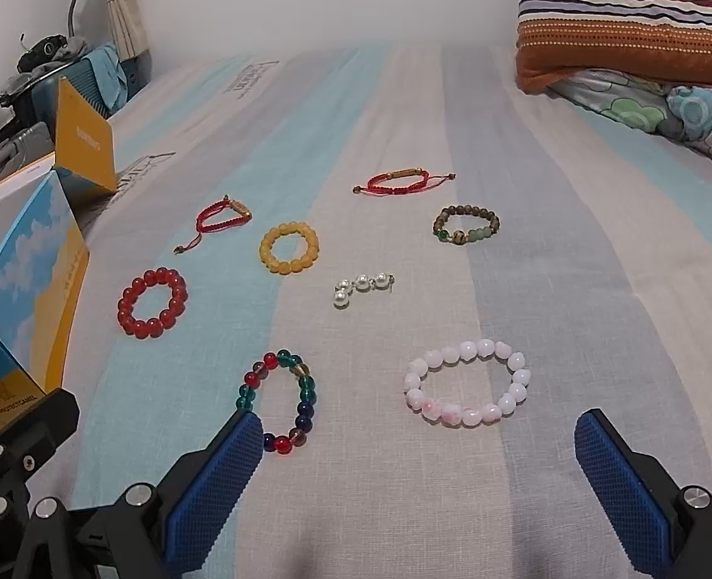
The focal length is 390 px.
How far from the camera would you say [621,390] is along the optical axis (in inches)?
8.02

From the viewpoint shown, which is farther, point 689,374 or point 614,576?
point 689,374

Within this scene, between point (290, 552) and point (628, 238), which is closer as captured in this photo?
point (290, 552)

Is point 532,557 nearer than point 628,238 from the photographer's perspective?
Yes

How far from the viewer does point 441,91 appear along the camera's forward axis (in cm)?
73.7

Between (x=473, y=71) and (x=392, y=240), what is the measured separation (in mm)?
756

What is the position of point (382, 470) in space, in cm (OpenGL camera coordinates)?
(1.2, -9.8, -19.5)

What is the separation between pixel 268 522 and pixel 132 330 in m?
0.199

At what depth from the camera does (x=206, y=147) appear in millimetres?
612

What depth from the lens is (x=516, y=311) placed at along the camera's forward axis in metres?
0.264

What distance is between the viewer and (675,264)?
285 millimetres

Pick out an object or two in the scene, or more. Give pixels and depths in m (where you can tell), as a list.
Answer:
- mixed bracelet (280, 401)
- brown bracelet (468, 224)
- bed (633, 249): 0.305 m
- yellow bracelet (289, 246)
- pearls (359, 287): 0.292 m
- pink bracelet (468, 382)

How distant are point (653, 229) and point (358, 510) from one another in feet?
1.310

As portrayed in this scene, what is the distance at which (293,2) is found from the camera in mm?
998

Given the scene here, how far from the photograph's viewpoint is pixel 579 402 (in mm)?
205

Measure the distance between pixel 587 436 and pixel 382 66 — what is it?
102.2 centimetres

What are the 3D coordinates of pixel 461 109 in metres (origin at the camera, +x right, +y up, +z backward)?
(0.184, 0.339, -0.650)

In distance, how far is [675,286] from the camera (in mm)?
264
